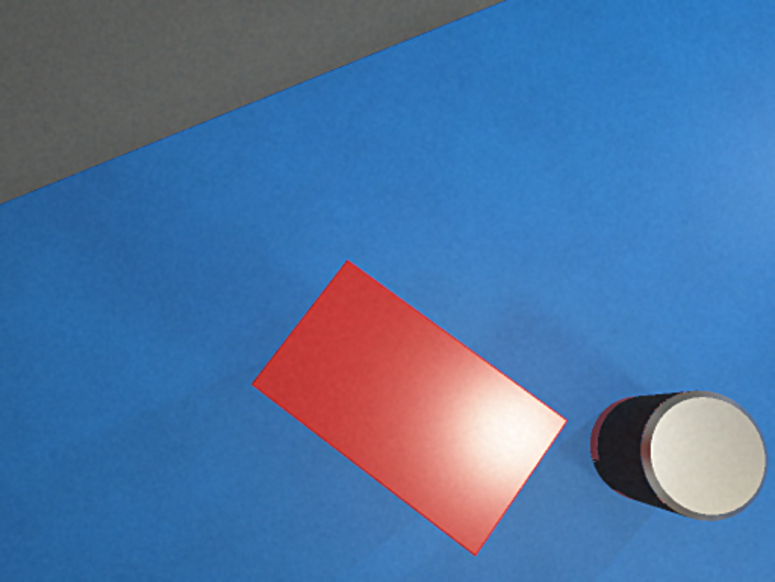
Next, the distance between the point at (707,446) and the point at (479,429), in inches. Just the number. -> 7
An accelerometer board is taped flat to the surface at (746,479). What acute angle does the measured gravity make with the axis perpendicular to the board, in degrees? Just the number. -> 0
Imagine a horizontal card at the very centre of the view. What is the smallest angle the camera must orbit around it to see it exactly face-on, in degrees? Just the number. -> 11
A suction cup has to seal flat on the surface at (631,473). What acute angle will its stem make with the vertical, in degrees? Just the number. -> 90
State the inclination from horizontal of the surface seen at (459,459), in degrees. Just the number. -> 0
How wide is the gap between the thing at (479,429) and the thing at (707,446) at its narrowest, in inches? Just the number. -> 3
